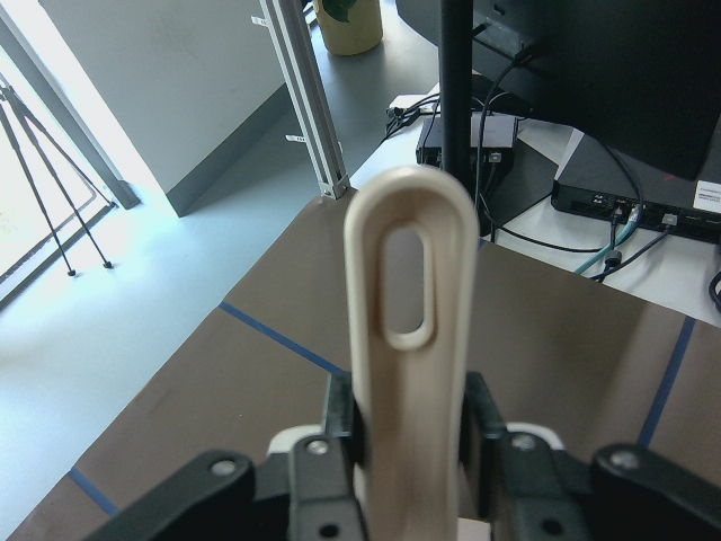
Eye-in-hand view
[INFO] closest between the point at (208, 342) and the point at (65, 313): The point at (208, 342)
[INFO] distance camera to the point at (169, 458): 0.54 m
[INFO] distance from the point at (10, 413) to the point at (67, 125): 0.88 m
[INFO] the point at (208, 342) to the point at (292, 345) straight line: 0.10 m
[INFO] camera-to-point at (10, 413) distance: 1.48 m
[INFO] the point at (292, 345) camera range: 0.60 m
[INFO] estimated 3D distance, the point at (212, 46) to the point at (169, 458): 1.53 m
